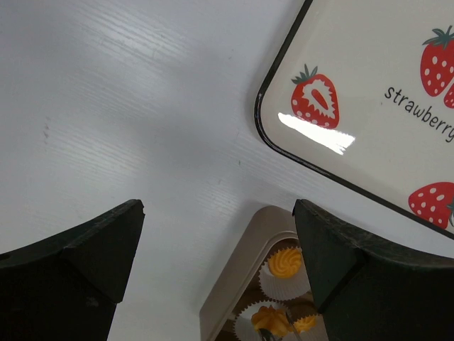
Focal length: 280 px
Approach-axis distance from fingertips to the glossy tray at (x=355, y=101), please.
149 millimetres.
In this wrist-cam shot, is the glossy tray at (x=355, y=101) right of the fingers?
Yes.
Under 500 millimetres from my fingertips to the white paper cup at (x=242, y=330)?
Yes.
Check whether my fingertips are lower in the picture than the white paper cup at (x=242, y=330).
No.
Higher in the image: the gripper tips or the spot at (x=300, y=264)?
The gripper tips.
